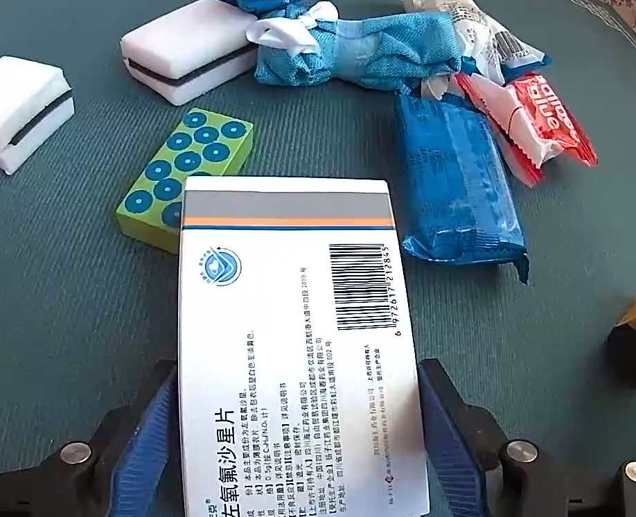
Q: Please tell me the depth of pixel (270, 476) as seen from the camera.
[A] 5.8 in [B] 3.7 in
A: B
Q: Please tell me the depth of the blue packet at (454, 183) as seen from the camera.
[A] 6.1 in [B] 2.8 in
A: A
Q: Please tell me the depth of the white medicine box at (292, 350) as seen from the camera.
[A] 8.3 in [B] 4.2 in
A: B
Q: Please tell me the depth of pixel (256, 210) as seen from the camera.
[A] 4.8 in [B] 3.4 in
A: A
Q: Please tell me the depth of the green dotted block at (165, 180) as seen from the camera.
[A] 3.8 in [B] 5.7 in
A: B
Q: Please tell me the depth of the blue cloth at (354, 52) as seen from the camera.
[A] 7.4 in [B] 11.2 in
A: A
